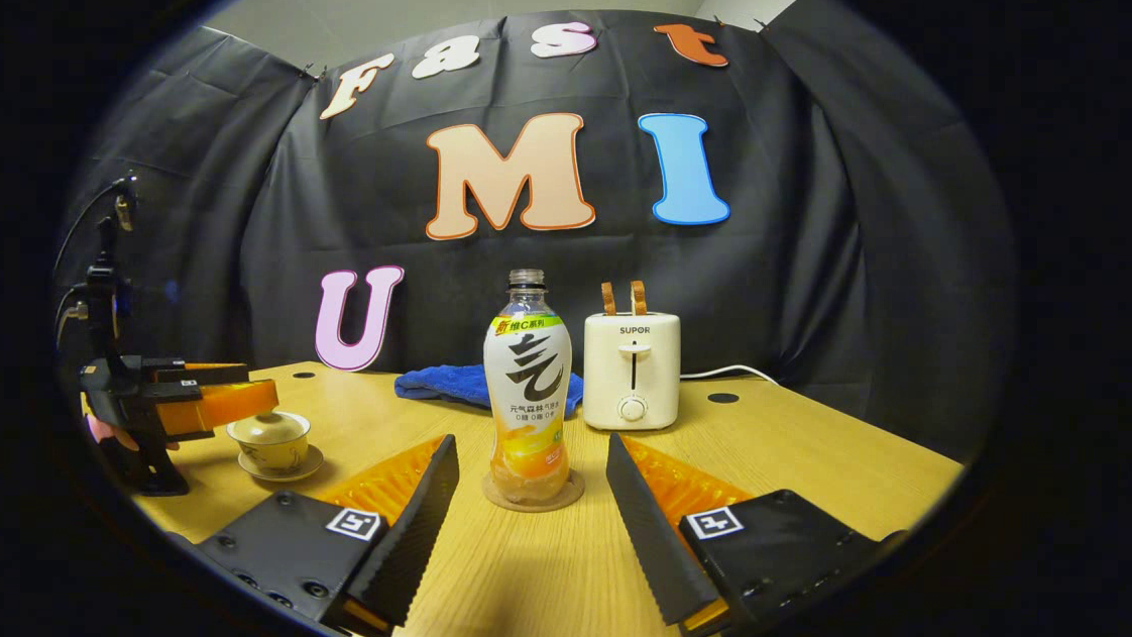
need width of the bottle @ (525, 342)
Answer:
5.8 centimetres
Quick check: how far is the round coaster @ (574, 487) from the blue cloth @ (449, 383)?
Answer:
29.9 centimetres
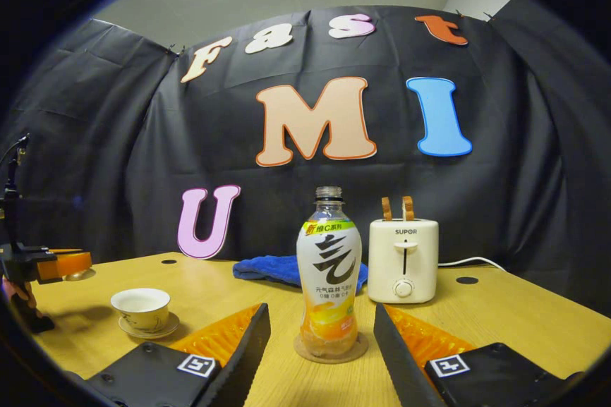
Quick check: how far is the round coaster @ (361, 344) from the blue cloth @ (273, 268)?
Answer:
28.2 centimetres
